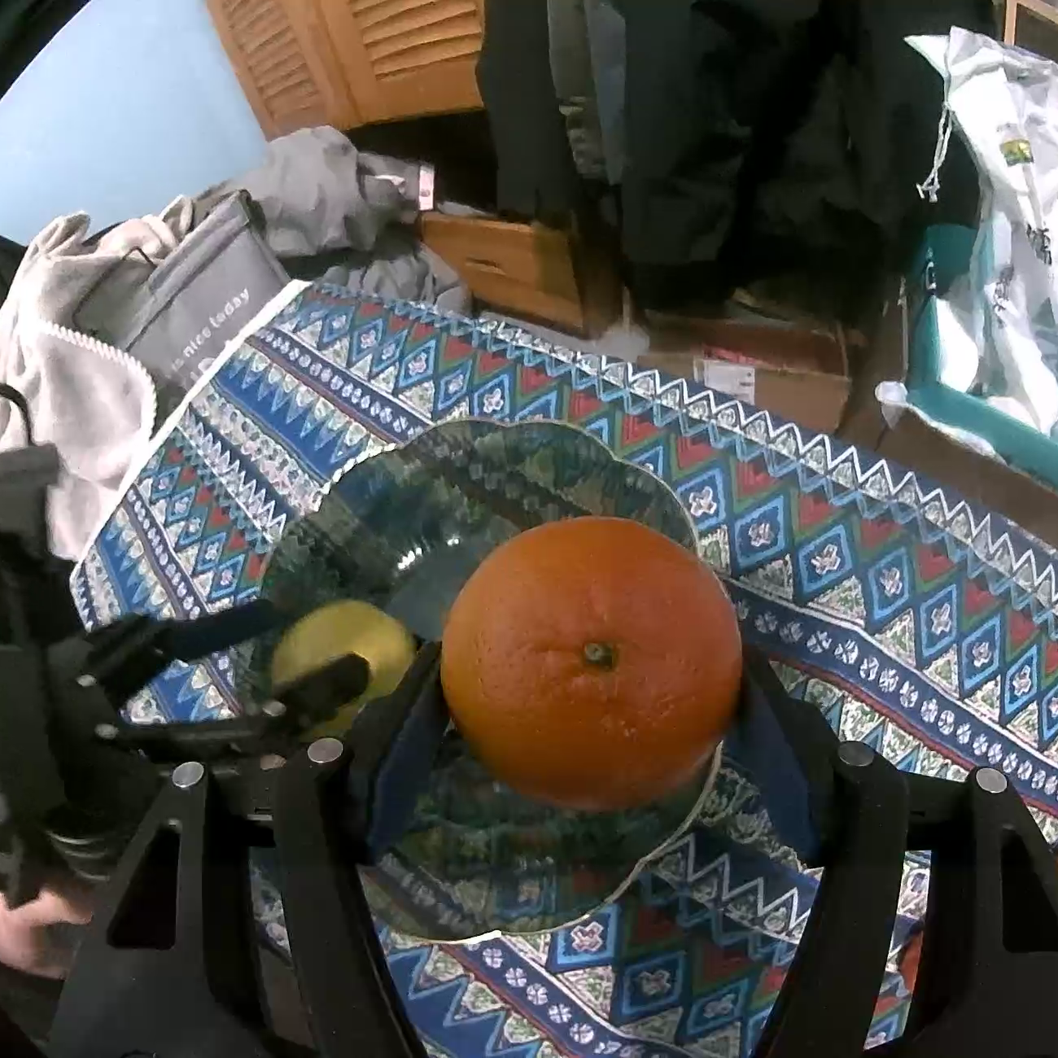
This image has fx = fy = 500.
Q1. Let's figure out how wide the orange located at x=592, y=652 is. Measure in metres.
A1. 0.059 metres

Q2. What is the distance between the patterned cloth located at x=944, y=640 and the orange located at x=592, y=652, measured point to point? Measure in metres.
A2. 0.205 metres

